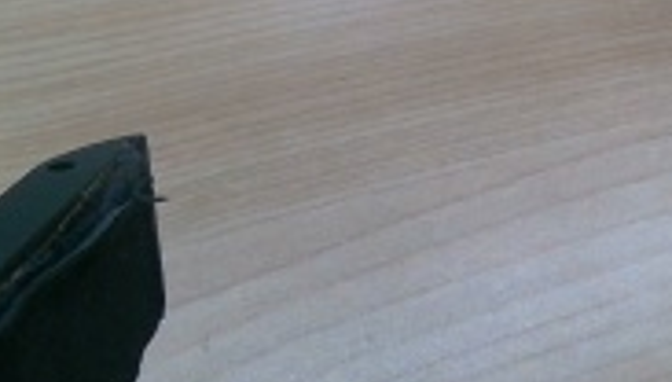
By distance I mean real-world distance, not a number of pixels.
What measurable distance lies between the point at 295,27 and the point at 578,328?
94 mm

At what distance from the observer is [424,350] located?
0.498 ft

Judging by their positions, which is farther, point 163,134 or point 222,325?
point 163,134

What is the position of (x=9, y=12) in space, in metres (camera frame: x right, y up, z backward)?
(-0.075, 0.042, -0.192)

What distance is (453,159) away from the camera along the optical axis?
6.79 inches

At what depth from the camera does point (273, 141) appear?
0.175m

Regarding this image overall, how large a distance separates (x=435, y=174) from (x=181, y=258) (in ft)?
0.180

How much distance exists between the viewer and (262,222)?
0.542ft

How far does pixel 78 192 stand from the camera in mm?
85

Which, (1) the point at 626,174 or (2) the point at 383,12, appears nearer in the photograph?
(1) the point at 626,174

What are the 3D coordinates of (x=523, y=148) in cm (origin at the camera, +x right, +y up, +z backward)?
(4.2, 0.9, -17.4)

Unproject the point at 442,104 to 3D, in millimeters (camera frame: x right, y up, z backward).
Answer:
(24, 20, -179)

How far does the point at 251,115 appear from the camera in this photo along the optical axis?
17.8 cm

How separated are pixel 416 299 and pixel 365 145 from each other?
0.121ft

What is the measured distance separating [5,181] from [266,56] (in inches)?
2.40

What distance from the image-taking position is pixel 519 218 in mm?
165

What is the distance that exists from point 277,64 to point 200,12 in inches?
0.94

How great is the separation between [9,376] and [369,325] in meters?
0.091

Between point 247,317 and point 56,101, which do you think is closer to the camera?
point 247,317

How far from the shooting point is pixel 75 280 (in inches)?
3.17

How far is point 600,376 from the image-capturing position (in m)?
0.149
